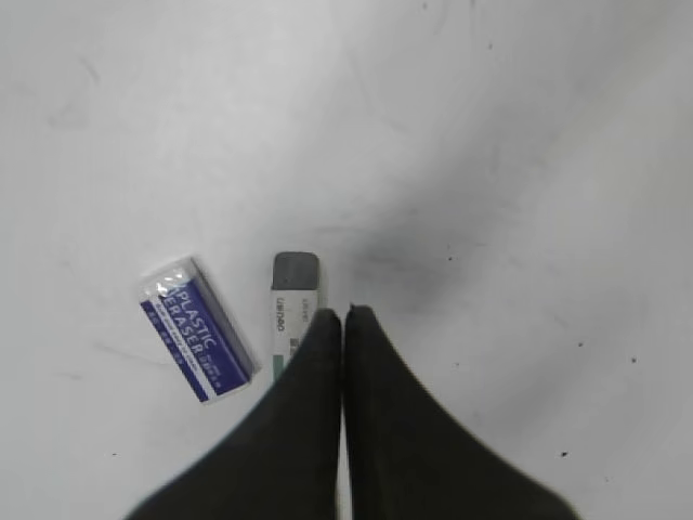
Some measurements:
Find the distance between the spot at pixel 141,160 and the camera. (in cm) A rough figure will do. About 16 cm.
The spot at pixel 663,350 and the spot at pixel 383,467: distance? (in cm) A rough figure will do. Roughly 16 cm in a straight line.
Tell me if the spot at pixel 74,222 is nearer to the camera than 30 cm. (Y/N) Y
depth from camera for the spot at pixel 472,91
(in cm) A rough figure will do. About 16 cm.
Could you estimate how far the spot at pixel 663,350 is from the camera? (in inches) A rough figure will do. The spot at pixel 663,350 sits about 7 in away.
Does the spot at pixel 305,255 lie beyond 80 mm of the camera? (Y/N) Y
